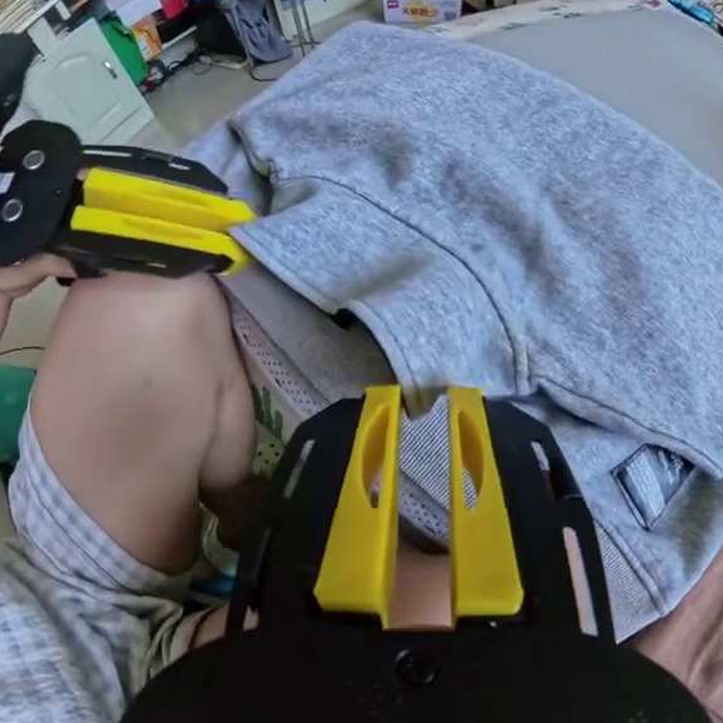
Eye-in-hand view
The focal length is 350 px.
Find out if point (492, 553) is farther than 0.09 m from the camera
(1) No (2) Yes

(1)

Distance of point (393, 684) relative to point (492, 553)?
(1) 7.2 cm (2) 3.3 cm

(2)

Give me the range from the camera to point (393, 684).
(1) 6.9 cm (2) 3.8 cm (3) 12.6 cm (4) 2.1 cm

(2)

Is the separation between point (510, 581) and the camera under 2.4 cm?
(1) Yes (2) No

(2)

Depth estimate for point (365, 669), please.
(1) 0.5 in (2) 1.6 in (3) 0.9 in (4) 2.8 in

(2)

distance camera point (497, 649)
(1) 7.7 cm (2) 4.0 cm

(2)

